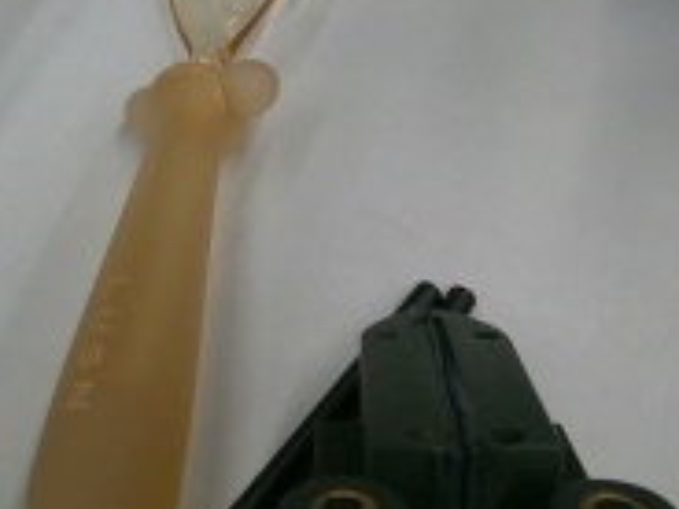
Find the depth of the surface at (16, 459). 109 mm
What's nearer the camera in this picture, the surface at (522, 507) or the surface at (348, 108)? The surface at (522, 507)
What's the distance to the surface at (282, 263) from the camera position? 124 mm
